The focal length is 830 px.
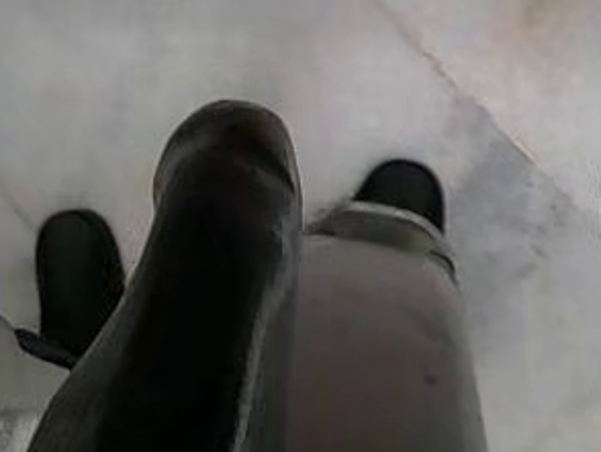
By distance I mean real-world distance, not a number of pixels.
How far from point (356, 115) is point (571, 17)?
0.17 m

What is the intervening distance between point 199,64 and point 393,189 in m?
0.18

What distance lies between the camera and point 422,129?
61.2 centimetres

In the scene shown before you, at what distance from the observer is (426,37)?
0.60 meters

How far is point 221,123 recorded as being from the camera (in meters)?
0.10

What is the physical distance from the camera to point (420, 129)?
0.61 meters

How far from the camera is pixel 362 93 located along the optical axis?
0.62 m

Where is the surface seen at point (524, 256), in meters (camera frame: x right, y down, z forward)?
(0.165, 0.023, 0.608)

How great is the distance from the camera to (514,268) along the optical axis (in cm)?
61.0

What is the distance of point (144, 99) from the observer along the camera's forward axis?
0.65 m

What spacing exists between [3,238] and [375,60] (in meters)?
0.33

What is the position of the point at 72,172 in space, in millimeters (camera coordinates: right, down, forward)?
(-181, -43, 662)

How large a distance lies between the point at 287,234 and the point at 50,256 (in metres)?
0.60

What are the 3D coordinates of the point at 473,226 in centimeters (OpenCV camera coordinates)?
(12.8, 0.0, 61.2)

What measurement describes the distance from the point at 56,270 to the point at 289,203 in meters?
0.59

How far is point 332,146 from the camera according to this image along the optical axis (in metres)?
0.62

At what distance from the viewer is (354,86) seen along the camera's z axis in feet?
2.03
